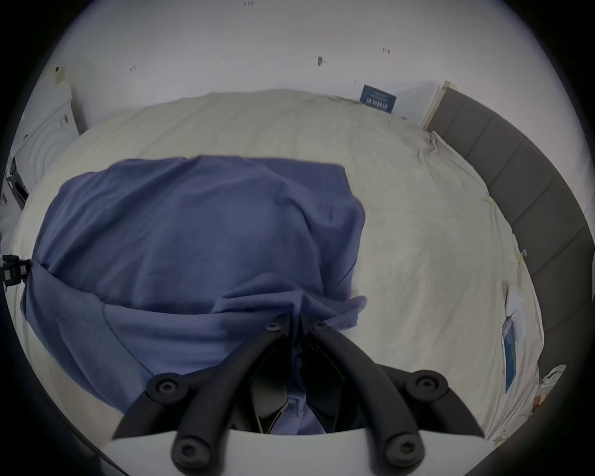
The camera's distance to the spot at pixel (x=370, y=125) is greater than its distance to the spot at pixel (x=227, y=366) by 352mm.
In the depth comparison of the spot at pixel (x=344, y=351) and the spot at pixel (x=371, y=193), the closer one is the spot at pixel (x=344, y=351).
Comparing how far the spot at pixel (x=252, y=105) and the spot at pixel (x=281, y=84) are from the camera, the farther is the spot at pixel (x=281, y=84).
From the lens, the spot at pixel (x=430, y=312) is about 139mm away.
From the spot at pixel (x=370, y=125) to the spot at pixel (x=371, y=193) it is 334mm.
